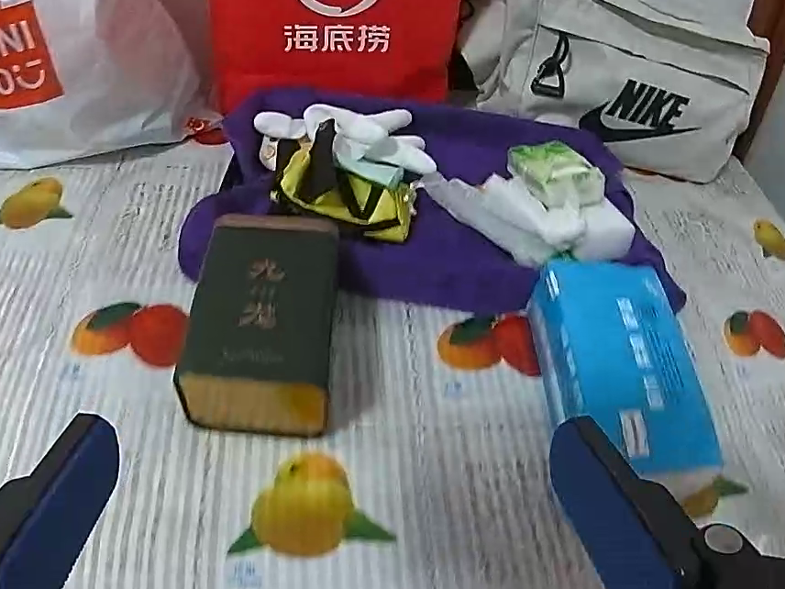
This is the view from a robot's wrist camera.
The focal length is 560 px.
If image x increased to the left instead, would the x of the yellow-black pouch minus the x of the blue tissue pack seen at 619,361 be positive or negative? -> Positive
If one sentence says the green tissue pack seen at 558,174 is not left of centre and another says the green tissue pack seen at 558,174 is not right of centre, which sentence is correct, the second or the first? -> The first
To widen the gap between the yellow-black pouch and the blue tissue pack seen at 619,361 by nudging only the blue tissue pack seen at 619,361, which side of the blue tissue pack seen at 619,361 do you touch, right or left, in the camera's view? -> Left
